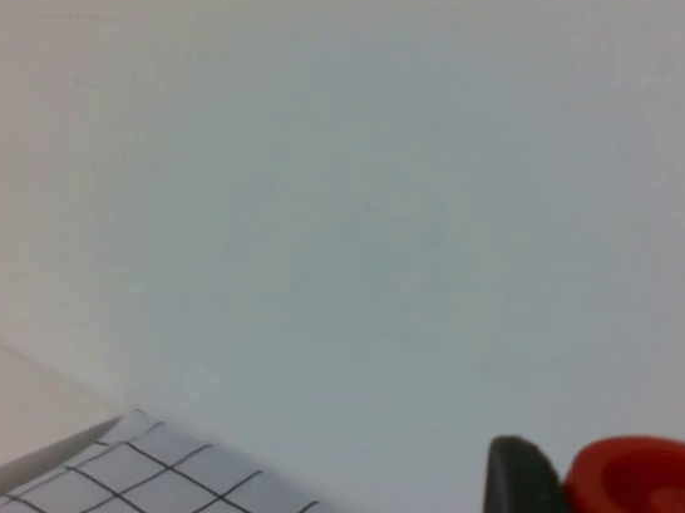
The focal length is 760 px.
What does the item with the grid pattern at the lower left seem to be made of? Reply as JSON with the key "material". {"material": "fabric"}
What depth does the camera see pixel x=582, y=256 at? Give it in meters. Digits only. 0.308
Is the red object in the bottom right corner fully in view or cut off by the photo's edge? Cut off by the edge
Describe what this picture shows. A mostly blank pale wall fills the view, with a white, dark-lined checked cloth at the lower left and a dark object beside a rounded, glossy red one at the lower right.
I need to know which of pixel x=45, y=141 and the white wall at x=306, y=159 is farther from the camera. pixel x=45, y=141
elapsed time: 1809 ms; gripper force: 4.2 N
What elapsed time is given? The elapsed time is 1809 ms.
